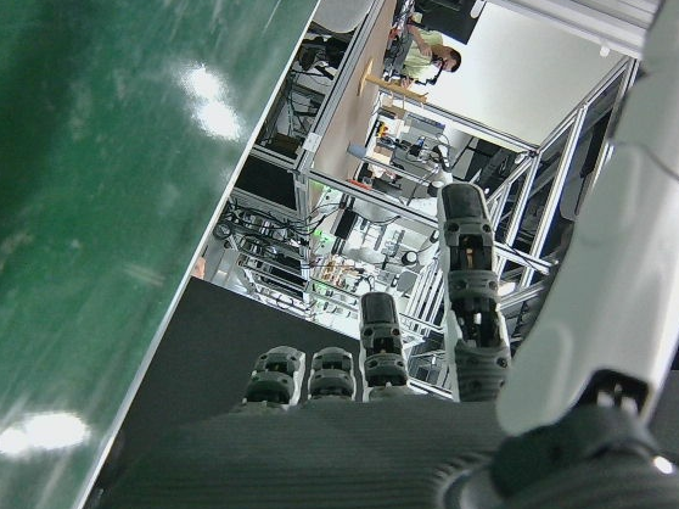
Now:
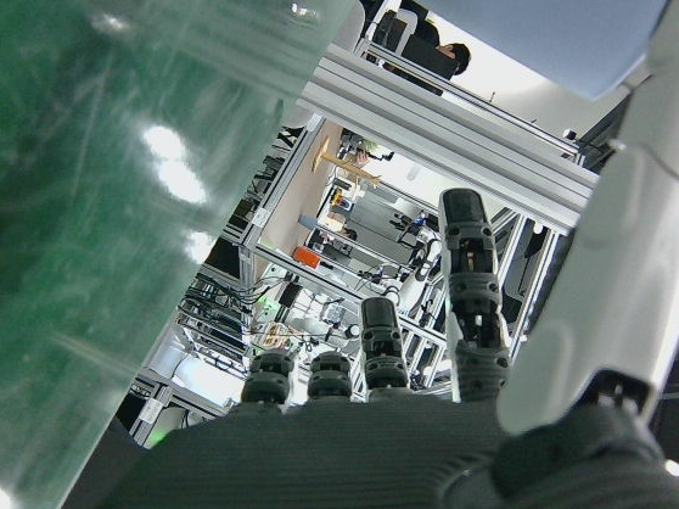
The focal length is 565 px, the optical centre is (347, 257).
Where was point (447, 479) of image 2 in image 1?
moved
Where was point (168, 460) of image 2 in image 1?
on the gripper
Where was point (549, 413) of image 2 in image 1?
on the gripper
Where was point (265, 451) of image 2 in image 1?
on the gripper
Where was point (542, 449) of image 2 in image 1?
on the gripper
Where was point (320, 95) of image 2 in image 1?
out of view
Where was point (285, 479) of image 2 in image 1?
on the gripper
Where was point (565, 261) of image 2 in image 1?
on the gripper
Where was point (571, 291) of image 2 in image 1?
on the gripper
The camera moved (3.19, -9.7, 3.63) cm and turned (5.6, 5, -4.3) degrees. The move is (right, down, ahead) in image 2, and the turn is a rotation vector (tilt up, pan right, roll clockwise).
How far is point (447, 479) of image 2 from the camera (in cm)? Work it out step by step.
Match in image 1: it moved, so can't triangulate
Estimated depth ≈ 7.8 cm
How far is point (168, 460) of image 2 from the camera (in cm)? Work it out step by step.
Match in image 1: it moves with the camera, so can't triangulate
Estimated depth ≈ 8.8 cm
